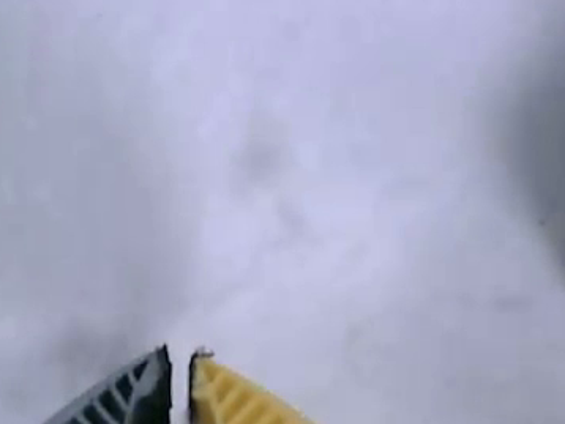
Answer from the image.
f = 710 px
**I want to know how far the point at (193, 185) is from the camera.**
13.5 cm.

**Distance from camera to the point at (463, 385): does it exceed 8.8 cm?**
Yep.

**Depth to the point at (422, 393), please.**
14.4 cm.

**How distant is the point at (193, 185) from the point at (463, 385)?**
6.8 cm.

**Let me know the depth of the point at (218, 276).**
13.7 cm.

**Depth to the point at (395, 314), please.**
14.2 cm.

